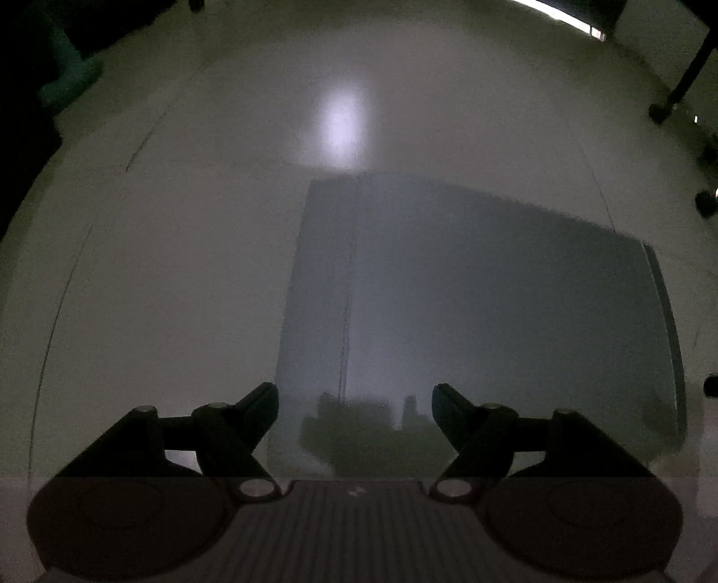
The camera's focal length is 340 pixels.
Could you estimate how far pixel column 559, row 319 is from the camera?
roughly 0.258 m
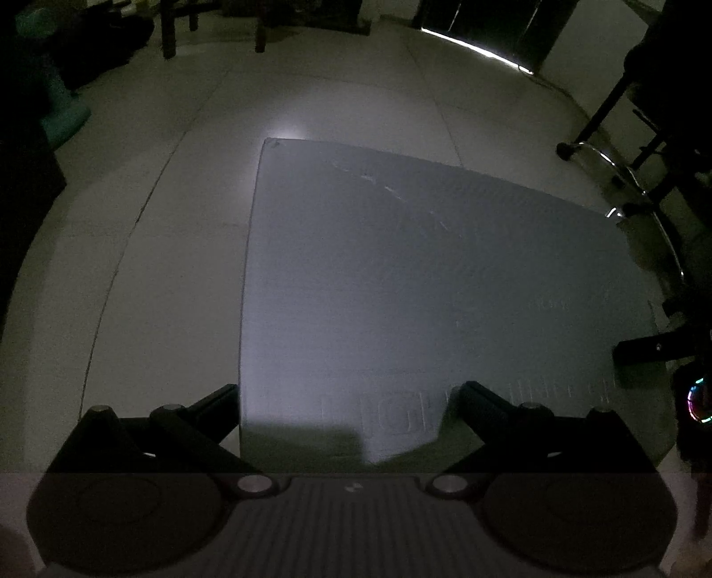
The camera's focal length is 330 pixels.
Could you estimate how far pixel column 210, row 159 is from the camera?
roughly 0.461 m
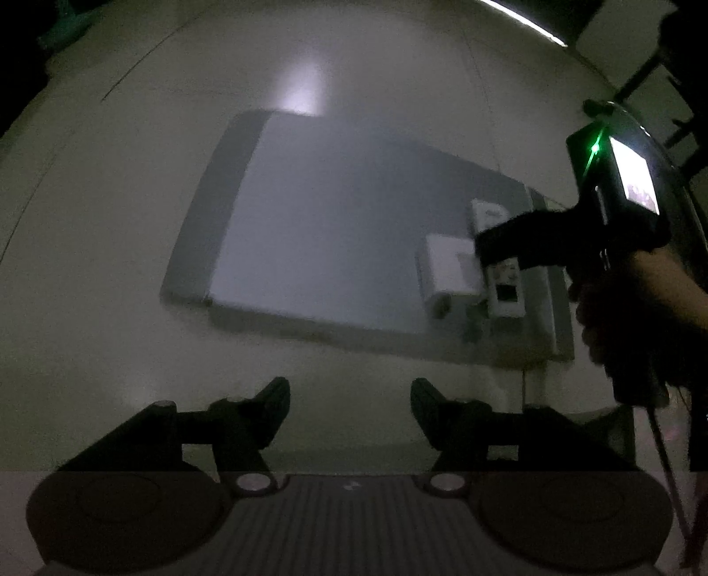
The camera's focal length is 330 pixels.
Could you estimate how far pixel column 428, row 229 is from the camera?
roughly 0.316 m
